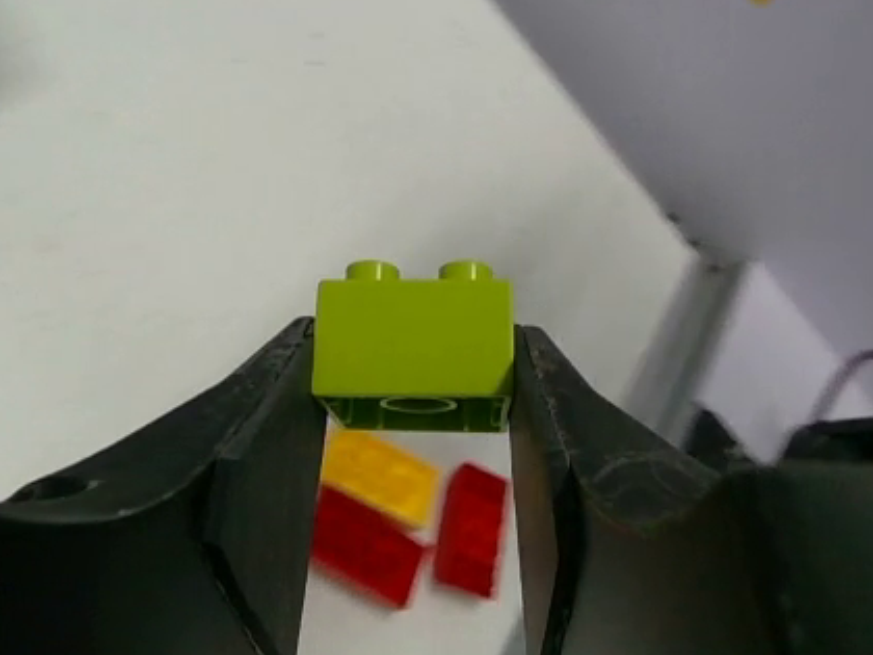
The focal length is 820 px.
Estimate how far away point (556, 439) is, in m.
0.090
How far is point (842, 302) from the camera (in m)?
0.704
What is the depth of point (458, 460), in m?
0.449
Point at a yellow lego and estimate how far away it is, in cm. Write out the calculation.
Location: (364, 468)
Opposite edges: (368, 502), (396, 446)
Span in the image = √((396 - 368)² + (502 - 446)²) = 63 px
True span ≈ 3.0 cm
Depth = focal length × true span / span in the image = 820 × 3.0 / 63 = 39.0 cm
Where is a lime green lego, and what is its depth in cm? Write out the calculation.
Location: (414, 354)
Opposite edges: (317, 344), (512, 347)
Span in the image = √((512 - 317)² + (347 - 344)²) = 195 px
True span ≈ 3.2 cm
Depth = focal length × true span / span in the image = 820 × 3.2 / 195 = 13.5 cm
